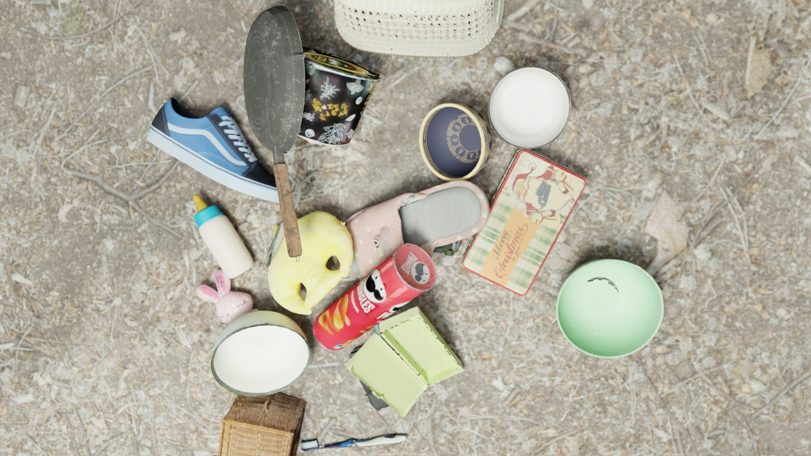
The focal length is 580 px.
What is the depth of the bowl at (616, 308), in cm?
87.2
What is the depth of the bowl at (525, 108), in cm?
83.9
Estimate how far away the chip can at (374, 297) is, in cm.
86.4
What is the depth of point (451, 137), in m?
0.824
